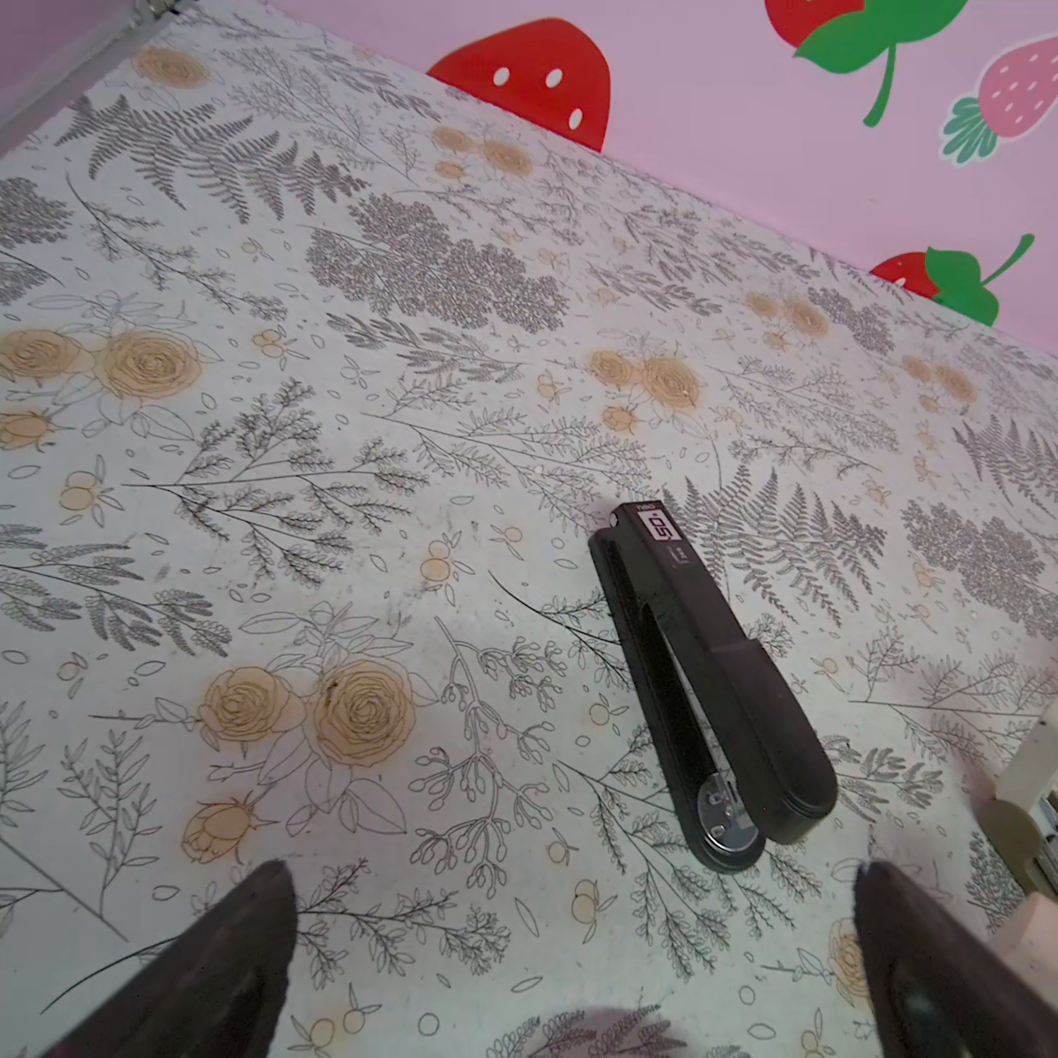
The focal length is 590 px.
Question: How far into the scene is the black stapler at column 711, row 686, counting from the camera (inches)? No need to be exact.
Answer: 9

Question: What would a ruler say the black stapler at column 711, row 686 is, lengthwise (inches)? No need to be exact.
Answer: 6

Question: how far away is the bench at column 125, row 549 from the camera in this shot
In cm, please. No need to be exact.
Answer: 23

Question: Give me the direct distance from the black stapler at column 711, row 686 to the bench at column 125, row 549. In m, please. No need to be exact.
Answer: 0.23

